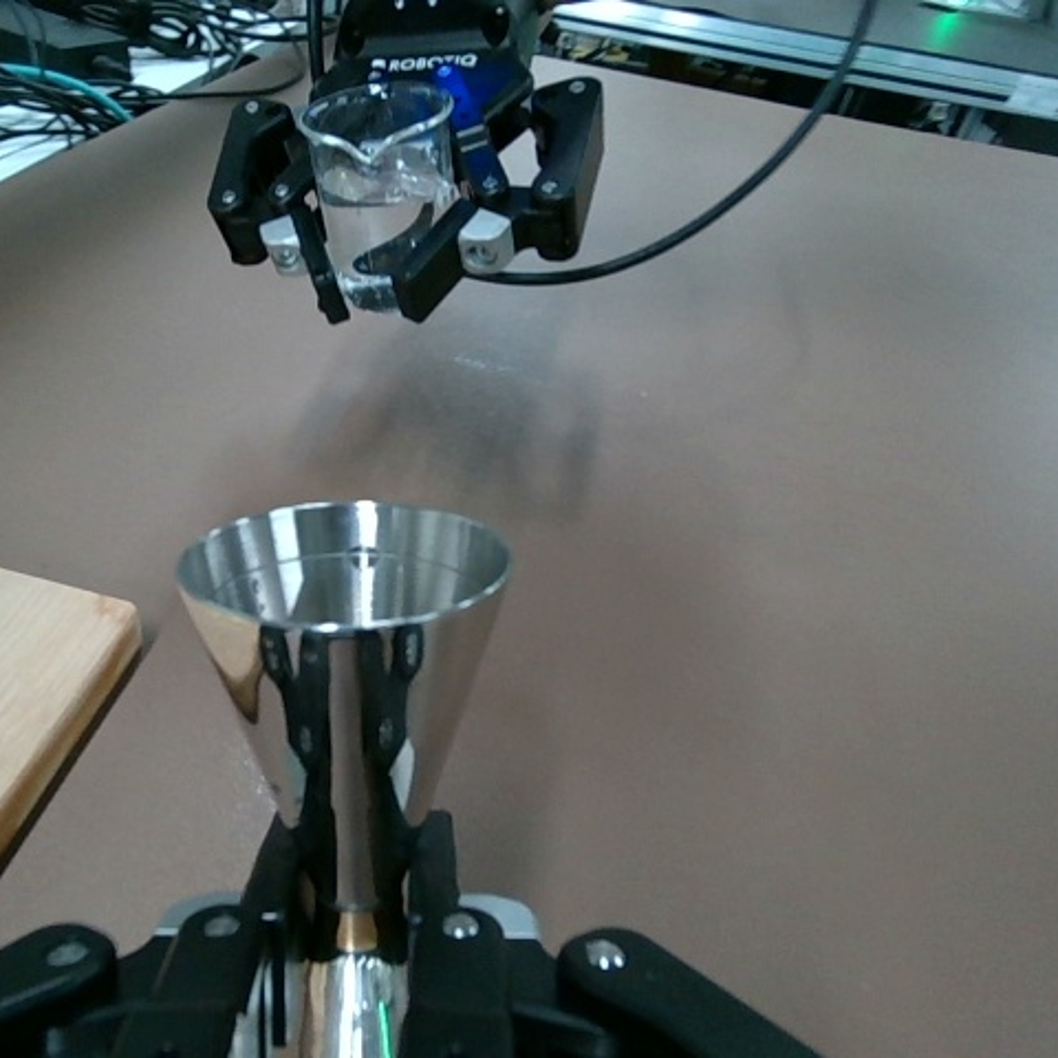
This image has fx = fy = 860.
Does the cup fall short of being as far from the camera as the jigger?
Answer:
No.
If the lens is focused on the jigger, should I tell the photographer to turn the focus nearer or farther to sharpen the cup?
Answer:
Farther.
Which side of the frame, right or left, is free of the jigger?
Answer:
Right.
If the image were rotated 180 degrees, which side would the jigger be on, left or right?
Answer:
Right.
